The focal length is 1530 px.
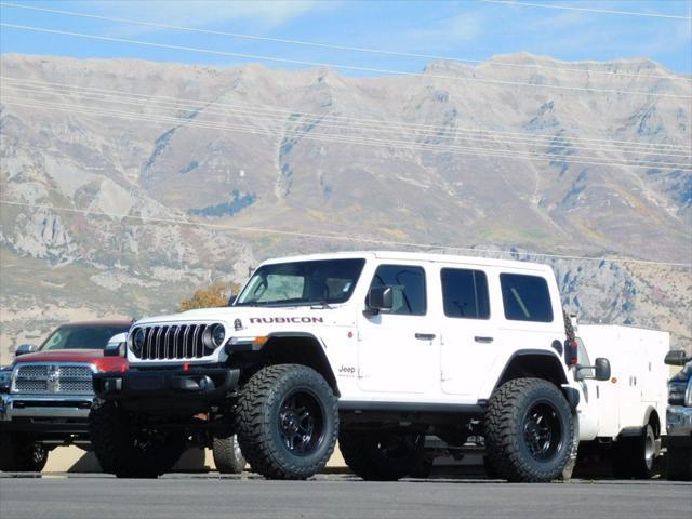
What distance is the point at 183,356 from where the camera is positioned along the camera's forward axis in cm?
1441

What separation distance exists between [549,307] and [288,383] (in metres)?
3.85

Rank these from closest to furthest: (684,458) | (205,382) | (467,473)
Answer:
1. (205,382)
2. (684,458)
3. (467,473)

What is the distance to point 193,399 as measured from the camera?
14.0m

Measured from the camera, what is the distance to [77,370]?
63.8 feet

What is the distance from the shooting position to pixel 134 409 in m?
14.6

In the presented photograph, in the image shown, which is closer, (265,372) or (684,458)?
(265,372)

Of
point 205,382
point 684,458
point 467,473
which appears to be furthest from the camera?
point 467,473

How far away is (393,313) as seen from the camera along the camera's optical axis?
15.2 m

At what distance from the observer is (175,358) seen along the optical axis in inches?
570

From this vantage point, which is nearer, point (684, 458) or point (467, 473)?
point (684, 458)

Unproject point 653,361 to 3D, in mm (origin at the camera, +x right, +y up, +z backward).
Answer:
(4706, -1563, -23344)

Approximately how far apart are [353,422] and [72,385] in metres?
5.45

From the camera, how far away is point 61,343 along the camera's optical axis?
70.5 ft

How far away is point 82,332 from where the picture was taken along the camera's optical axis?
2156 cm

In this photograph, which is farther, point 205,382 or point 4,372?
point 4,372

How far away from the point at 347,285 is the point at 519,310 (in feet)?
7.09

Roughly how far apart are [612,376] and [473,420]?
6171 mm

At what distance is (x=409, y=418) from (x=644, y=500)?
400 centimetres

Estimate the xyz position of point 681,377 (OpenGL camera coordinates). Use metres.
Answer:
(3.95, -1.39, -17.95)

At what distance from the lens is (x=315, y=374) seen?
46.6 ft

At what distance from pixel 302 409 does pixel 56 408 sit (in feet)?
20.3

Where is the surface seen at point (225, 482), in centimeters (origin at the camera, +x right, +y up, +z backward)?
(-110, -204, -1394)
